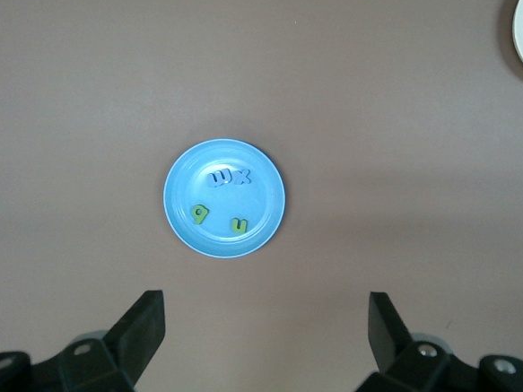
what's the in-plane offset to the blue plate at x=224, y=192 from the tool tip's line
I need it in cm. Just the number. Count right and up as positive.
(-9.8, 0.4)
What is the forward (approach-axis) distance from the jaw tips to the blue plate? I need it in cm. Just the number.
42.9
